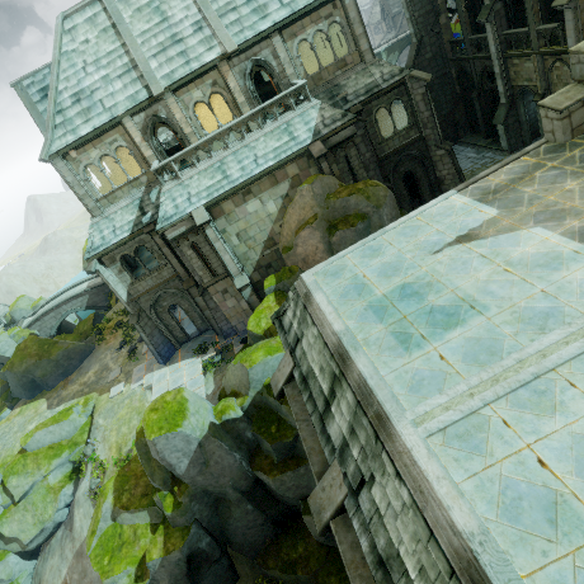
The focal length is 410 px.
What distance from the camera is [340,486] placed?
24.6 ft

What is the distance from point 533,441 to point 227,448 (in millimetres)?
11929

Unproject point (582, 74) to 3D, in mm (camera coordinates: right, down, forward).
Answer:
(6671, -5067, 9469)

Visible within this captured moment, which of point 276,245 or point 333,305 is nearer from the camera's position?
point 333,305

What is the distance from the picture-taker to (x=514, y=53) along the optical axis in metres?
25.2

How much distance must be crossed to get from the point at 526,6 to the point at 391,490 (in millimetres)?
27839

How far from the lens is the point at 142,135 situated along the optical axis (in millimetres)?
21268

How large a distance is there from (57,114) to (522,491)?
25124 millimetres

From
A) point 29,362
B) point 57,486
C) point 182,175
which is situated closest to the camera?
point 182,175

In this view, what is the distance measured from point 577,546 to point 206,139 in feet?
66.0

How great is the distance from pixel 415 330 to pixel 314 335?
259 cm

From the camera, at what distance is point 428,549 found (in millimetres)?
5377

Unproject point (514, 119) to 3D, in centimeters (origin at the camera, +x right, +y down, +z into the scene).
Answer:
(1542, -1209, 2849)

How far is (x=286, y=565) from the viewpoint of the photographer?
16701mm

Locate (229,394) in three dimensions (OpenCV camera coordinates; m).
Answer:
(-2.72, 4.26, 17.47)

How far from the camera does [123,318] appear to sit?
115 feet

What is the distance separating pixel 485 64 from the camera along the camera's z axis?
92.3 ft

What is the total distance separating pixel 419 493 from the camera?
18.3 ft

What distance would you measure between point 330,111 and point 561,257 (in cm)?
1609

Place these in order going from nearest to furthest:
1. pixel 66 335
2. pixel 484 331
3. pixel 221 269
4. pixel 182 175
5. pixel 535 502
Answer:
pixel 535 502
pixel 484 331
pixel 182 175
pixel 221 269
pixel 66 335

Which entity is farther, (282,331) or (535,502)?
(282,331)

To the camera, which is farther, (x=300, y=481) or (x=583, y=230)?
(x=300, y=481)

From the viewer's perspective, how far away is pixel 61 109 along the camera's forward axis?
20779mm
